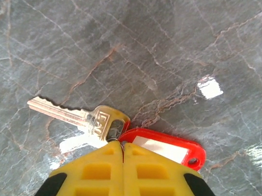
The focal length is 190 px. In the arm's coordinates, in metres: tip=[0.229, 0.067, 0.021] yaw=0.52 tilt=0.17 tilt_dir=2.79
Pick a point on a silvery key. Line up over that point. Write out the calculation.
Silvery key: pixel (75, 114)
Going straight down, the gripper lands at: (126, 143)
Error right in the image: about -0.027 m
Error up in the image: about 0.015 m
Image right, in the arm's axes = (cos(yaw), sin(yaw)) = (cos(0.52), sin(0.52)) = (0.868, 0.497)
Image up, in the arm's axes = (-sin(yaw), cos(yaw)) = (-0.497, 0.868)
Move = error right * image right + error up * image up = -0.027 * (0.868, 0.497) + 0.015 * (-0.497, 0.868) = (-0.031, 0.000) m
Goal = tip + move = (0.229, 0.067) + (-0.031, 0.000) = (0.198, 0.067) m
Length of the move = sqrt((-0.031)^2 + 0.000^2) = 0.031 m
Lined up already (within 0.02 m)? 0.031 >= 0.02, so no
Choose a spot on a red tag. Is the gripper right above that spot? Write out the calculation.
Red tag: pixel (166, 148)
Going straight down, the gripper lands at: (126, 143)
Error right in the image: about 0.021 m
Error up in the image: about -0.002 m
Image right, in the arm's axes = (cos(yaw), sin(yaw)) = (cos(0.52), sin(0.52)) = (0.868, 0.497)
Image up, in the arm's axes = (-sin(yaw), cos(yaw)) = (-0.497, 0.868)
Move = error right * image right + error up * image up = 0.021 * (0.868, 0.497) + (-0.002) * (-0.497, 0.868) = (0.019, 0.009) m
Goal = tip + move = (0.229, 0.067) + (0.019, 0.009) = (0.248, 0.076) m
Length of the move = sqrt(0.019^2 + 0.009^2) = 0.021 m
Lined up (within 0.02 m)? 0.021 >= 0.02, so no
